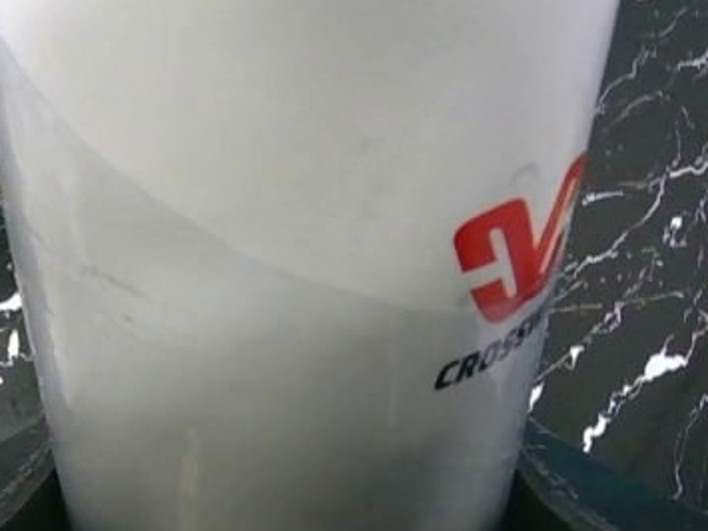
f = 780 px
Seen from the camera, the spot at (543, 420) lies further off than the spot at (409, 384) by about 35 cm.
The spot at (192, 166) lies at roughly 6 cm from the camera.
Between the spot at (411, 460) and the spot at (409, 384), the distance is 1 cm.
The estimated depth of the spot at (411, 460) from the camera is 7 cm.
The estimated depth of the spot at (270, 348) from the camera is 6 cm.
